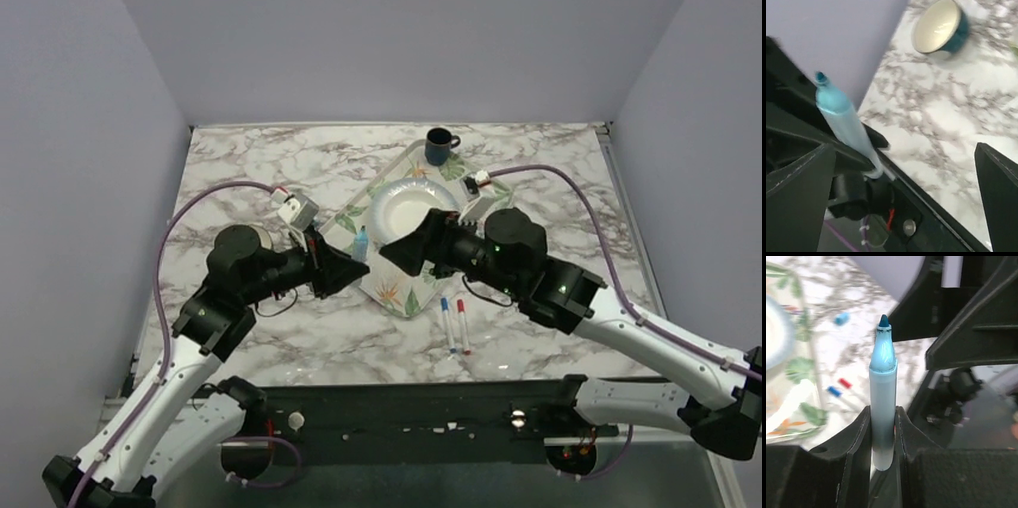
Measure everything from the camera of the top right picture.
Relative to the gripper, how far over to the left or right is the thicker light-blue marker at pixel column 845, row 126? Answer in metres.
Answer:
0.036 m to the left or so.
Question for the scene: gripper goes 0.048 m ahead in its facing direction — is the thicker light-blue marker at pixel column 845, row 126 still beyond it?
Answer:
no
